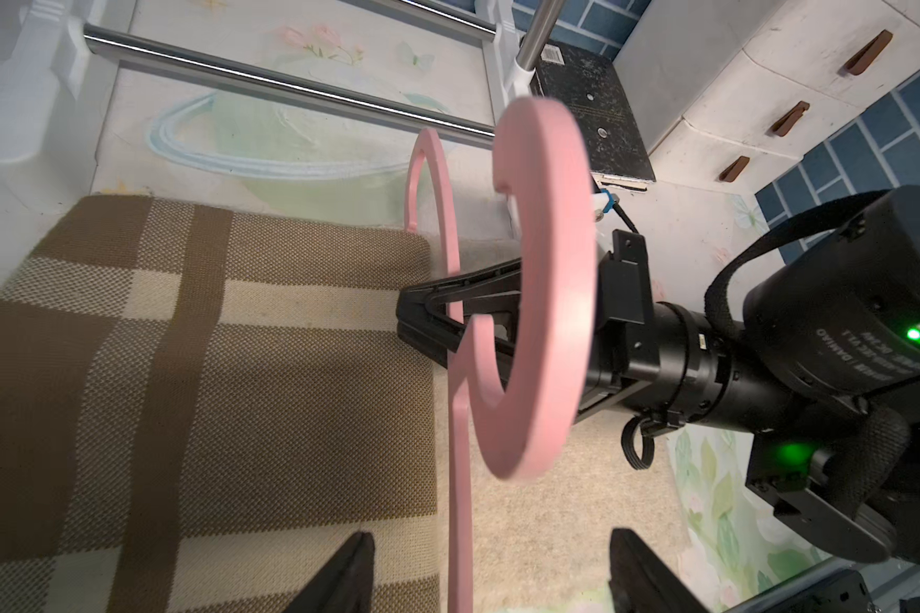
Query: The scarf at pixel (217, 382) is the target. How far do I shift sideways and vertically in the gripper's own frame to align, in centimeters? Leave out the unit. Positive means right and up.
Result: -16.0, -2.7
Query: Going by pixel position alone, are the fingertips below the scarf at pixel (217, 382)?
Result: yes
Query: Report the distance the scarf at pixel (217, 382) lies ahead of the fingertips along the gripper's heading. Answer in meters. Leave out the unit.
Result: 0.110
